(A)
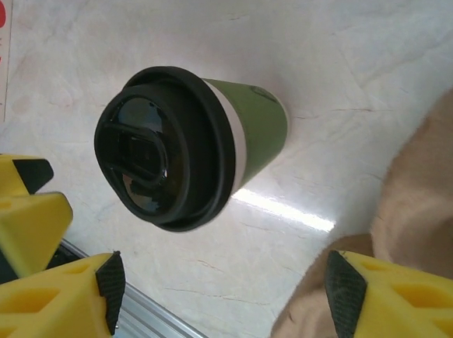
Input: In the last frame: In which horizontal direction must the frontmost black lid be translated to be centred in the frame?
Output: Right.
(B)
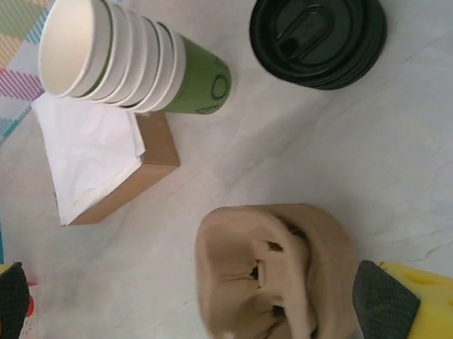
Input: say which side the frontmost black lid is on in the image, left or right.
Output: Right.
